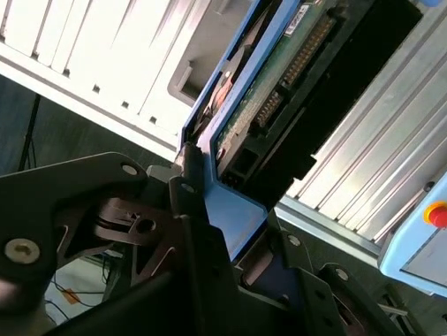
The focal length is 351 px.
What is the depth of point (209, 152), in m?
0.148
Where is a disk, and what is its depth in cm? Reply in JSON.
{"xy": [286, 78], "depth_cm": 11.6}
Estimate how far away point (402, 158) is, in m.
0.491
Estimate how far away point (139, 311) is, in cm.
7.1
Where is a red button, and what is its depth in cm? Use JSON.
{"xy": [440, 215], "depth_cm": 47.1}
